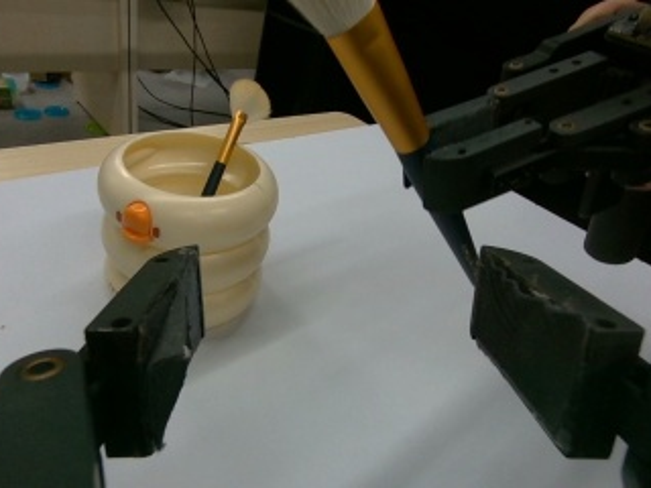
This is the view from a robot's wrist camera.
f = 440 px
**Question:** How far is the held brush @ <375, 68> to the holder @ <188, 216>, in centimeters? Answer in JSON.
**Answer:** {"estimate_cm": 13.4}

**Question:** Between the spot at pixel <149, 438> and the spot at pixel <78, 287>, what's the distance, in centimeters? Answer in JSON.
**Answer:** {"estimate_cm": 25.3}

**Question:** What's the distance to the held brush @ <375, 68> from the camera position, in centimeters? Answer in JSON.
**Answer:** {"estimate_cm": 12.0}

